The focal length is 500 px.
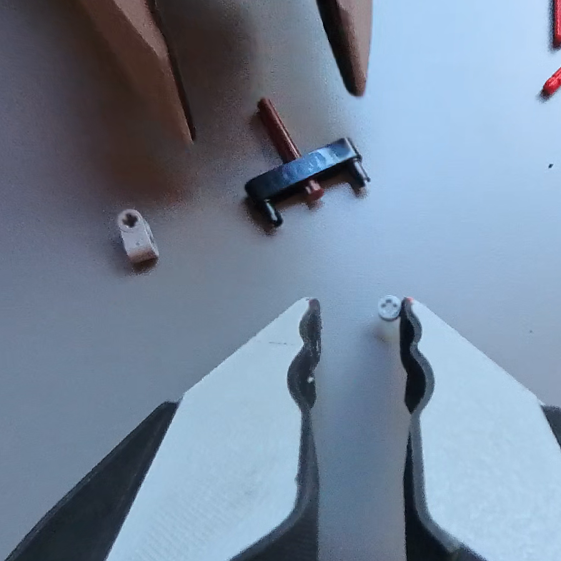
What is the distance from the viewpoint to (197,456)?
8.3cm

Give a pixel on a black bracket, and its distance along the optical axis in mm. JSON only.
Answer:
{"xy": [311, 169], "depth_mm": 170}

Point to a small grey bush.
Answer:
[389,310]

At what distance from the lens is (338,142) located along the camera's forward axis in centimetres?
17.3

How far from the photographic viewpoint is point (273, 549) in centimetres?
6.5

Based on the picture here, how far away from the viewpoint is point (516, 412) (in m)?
0.09

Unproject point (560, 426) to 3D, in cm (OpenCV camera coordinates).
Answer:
(5.0, 2.6, 8.0)

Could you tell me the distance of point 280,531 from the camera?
0.07 meters

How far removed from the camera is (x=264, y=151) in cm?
18.2

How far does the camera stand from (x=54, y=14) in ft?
0.68

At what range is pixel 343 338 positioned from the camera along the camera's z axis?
0.515 ft

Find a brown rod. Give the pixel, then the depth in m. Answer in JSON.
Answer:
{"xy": [282, 136], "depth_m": 0.177}
